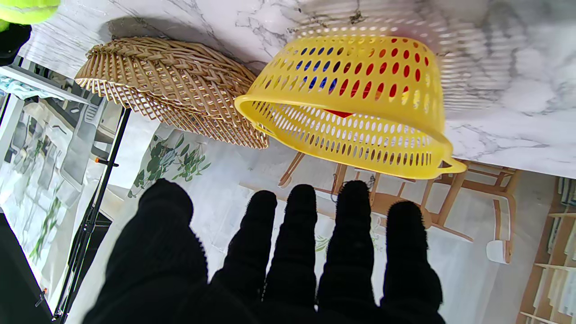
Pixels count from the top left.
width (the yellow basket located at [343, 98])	5.8 inches
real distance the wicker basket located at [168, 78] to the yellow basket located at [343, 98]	7.5 inches
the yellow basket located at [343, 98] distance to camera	5.5 inches
